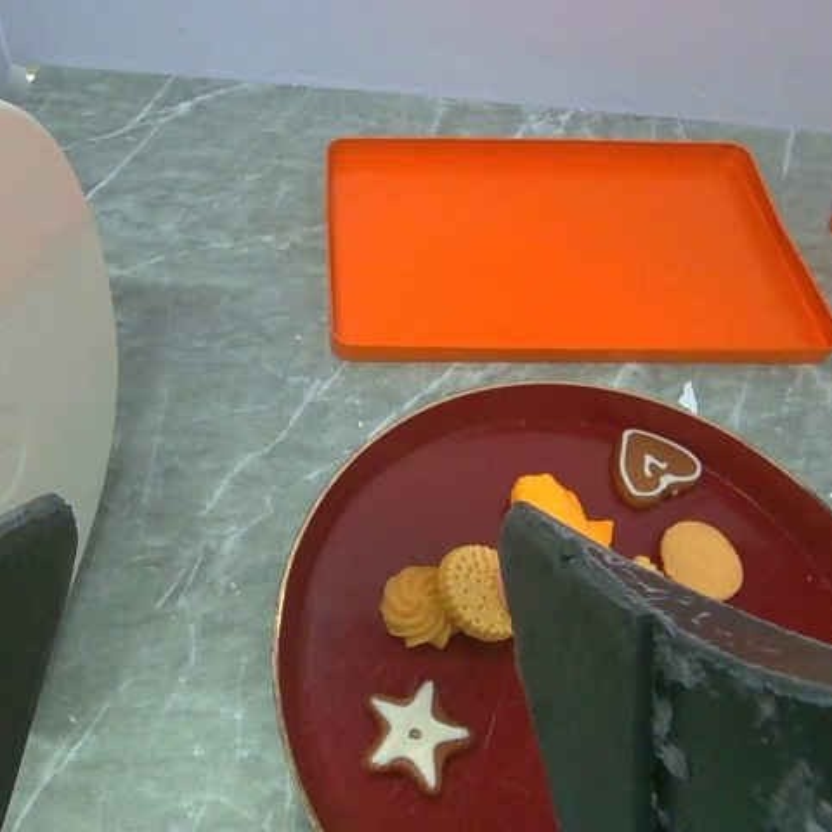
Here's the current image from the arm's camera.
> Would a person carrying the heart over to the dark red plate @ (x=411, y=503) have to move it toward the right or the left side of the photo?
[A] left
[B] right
A
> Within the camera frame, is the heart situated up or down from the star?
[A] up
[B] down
A
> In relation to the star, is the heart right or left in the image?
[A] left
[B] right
B
